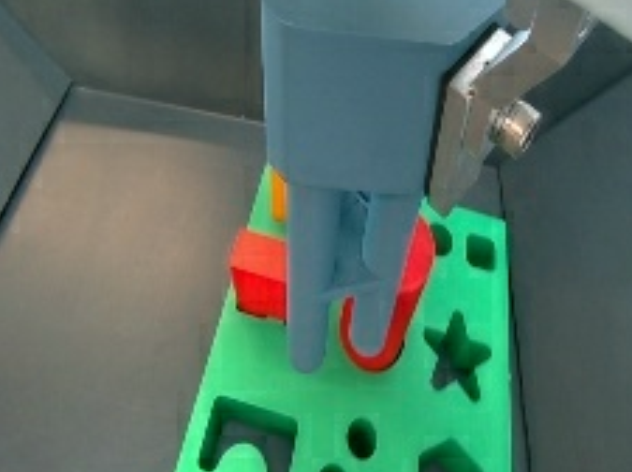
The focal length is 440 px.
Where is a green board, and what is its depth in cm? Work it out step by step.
Location: (456, 400)
Edge pixels: (206, 376), (507, 376)
Size in pixels = 507 - 206 = 301 px
Actual size ~ 23.0 cm
Depth = focal length * actual size / size in pixels = 440 * 23.0 / 301 = 33.6 cm
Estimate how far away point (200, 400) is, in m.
0.311
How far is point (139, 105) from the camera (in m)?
0.492
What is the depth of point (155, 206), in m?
0.436
